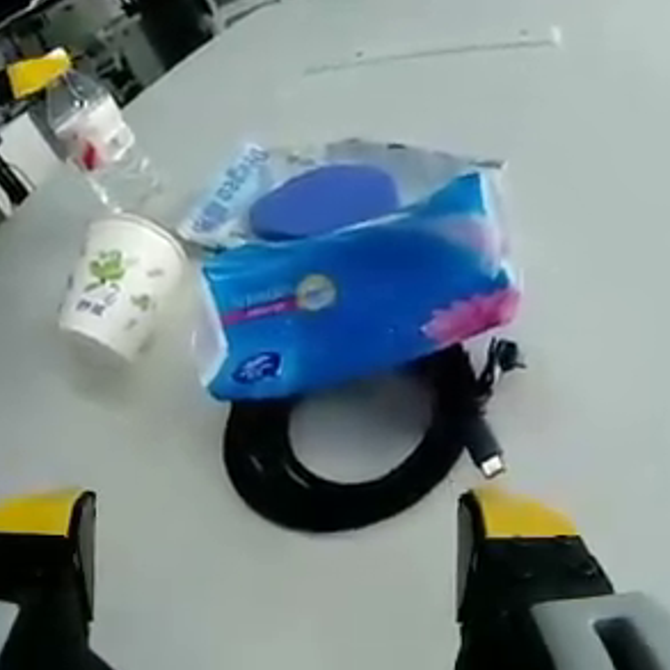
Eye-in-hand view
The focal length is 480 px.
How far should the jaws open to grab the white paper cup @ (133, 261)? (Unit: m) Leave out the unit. 0.058
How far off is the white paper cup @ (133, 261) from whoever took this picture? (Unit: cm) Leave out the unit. 27.7
